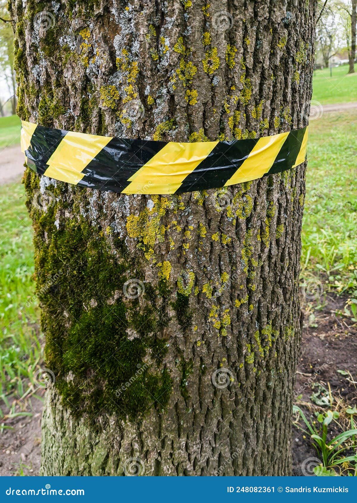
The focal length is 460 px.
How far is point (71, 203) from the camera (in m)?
0.724
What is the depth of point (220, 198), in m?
0.700
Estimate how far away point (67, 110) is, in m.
0.680
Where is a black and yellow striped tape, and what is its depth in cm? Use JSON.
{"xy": [156, 161], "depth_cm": 66.1}
